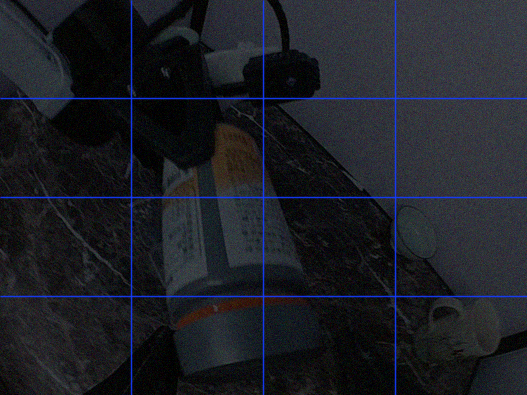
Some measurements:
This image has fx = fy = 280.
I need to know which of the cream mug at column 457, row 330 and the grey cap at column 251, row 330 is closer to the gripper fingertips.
grey cap

